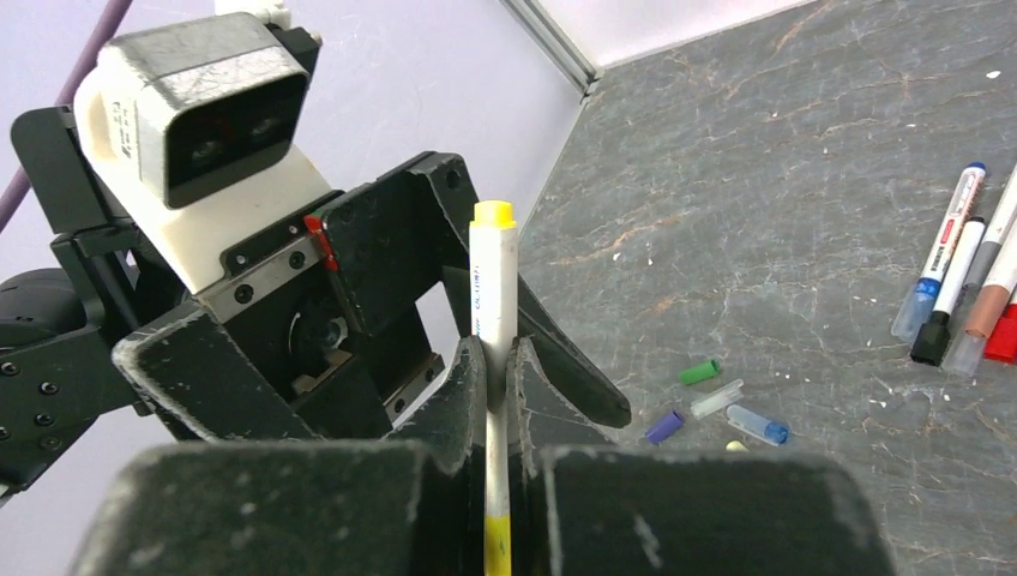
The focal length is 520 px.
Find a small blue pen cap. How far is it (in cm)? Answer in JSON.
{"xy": [920, 300], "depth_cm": 33.1}
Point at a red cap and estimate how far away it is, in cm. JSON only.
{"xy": [1000, 347], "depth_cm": 29.0}
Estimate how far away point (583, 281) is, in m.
0.580
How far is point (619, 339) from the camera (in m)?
0.504
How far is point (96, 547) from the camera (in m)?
0.031
